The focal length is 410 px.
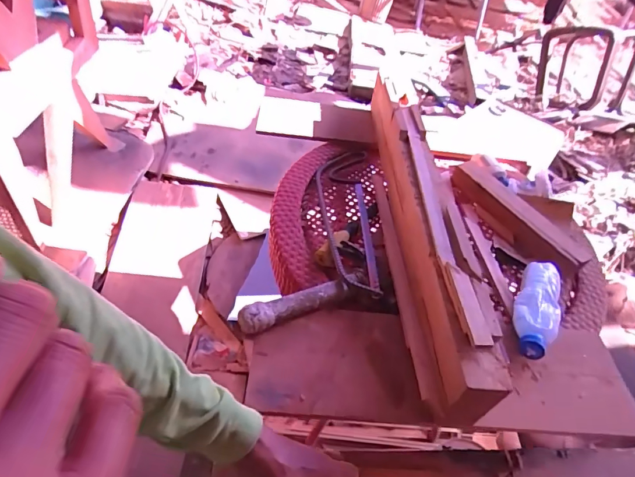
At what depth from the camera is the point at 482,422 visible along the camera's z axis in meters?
0.49

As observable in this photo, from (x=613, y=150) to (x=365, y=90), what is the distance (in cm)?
125.9

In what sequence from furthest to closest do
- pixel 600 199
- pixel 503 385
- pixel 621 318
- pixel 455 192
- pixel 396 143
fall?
pixel 600 199 → pixel 621 318 → pixel 455 192 → pixel 396 143 → pixel 503 385

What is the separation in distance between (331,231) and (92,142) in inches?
50.15

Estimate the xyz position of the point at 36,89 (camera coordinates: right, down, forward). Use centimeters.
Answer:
(-82.6, -43.8, 119.3)

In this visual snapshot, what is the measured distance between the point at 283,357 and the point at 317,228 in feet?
0.87

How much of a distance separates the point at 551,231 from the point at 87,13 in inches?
57.43

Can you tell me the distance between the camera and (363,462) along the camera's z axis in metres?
0.51

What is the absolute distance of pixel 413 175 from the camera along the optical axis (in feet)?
2.04

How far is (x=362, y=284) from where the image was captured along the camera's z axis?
0.57m

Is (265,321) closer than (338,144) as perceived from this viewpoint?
Yes

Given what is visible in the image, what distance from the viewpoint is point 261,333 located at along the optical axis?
52.5cm

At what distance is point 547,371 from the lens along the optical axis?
1.784ft

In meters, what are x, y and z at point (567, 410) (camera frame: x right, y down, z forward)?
(0.312, 0.215, 0.506)

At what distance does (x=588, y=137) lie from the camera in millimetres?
1962

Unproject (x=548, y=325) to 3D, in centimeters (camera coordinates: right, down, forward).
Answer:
(32.0, 12.0, 56.2)

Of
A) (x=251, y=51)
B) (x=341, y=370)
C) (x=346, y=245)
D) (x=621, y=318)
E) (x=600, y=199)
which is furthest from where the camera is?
(x=251, y=51)

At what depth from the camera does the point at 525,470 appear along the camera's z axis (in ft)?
1.74

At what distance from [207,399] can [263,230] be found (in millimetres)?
1204

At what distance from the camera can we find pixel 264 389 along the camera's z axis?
0.48 metres

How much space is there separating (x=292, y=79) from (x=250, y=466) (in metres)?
2.63

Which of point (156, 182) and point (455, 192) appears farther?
point (156, 182)

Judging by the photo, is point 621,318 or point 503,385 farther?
point 621,318
